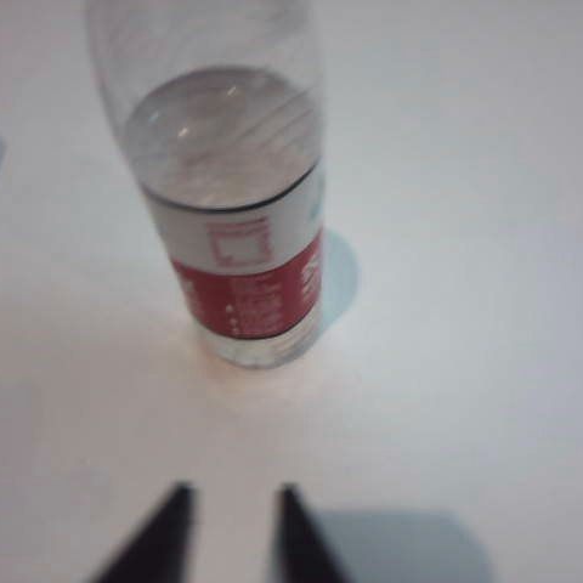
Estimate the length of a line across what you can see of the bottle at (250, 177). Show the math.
Physical size ≈ 5.5 cm
Opposite edges: (141, 186), (320, 172)
Apparent size = √((320 − 141)² + (186 − 172)²) = 180 px
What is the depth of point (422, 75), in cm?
37.3
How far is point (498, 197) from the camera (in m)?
0.319
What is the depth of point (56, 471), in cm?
24.8
